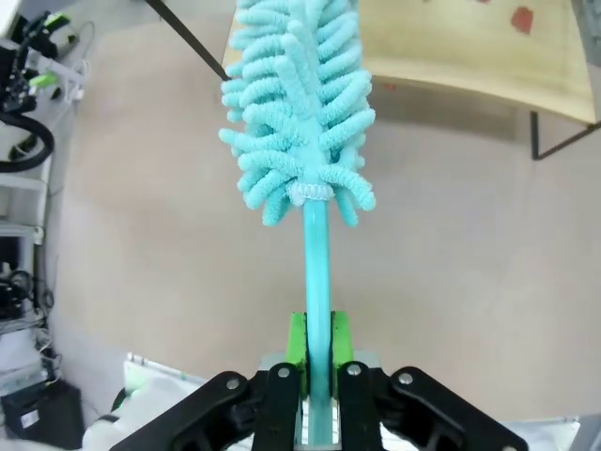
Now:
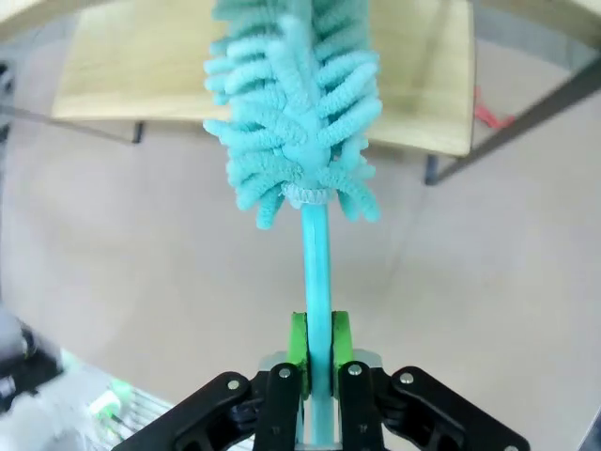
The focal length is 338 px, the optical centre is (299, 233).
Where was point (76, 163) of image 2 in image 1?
[181, 148]
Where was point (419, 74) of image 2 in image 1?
[562, 68]
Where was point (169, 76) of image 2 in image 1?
[380, 45]
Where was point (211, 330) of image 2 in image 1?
[357, 306]
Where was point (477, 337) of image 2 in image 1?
[578, 284]
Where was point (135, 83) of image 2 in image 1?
hidden
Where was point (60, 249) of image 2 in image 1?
[156, 242]
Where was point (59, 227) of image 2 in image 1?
[155, 218]
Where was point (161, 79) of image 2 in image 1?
[371, 46]
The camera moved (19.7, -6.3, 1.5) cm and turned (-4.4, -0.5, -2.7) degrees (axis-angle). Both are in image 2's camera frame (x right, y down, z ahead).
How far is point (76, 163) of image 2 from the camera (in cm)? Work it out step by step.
Match in image 1: (181, 148)
Lens distortion: too large to triangulate
Depth ≈ 47.0 cm
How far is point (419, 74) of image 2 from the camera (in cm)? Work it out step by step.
Match in image 1: (562, 68)
Lens distortion: too large to triangulate
Depth ≈ 21.2 cm
